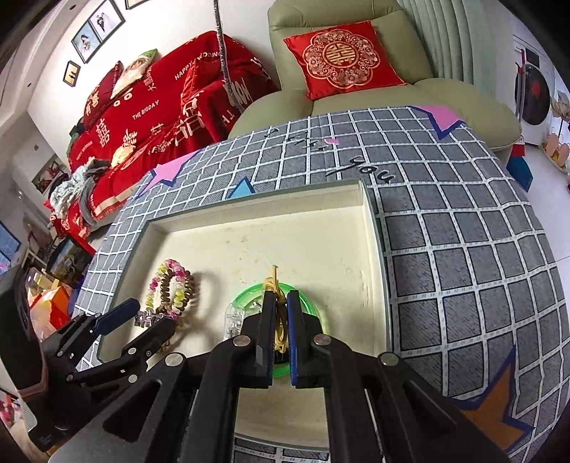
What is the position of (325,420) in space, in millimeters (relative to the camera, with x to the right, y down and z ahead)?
(32, 123, 113)

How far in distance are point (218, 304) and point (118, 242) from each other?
312mm

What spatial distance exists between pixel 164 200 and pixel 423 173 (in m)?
0.416

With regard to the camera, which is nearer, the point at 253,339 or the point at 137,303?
the point at 253,339

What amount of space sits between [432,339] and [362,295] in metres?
0.068

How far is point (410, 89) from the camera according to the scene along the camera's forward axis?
545 mm

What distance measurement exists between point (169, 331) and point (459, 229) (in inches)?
10.80

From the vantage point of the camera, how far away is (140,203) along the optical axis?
16.02 inches

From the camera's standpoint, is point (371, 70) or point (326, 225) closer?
point (326, 225)

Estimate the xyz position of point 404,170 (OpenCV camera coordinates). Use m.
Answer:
(0.149, -0.087, 0.220)

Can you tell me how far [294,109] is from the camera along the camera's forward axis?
24.49 inches

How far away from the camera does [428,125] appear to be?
0.256 meters

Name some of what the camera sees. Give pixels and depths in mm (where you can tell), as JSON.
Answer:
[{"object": "tabletop", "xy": [463, 228], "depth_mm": 156}, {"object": "yellow cord", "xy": [273, 285]}]

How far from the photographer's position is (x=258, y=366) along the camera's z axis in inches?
2.71

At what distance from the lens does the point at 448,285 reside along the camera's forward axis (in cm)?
13.6

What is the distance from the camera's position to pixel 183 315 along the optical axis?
20.0 cm

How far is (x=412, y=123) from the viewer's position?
0.884ft

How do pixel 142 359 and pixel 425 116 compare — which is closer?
pixel 142 359
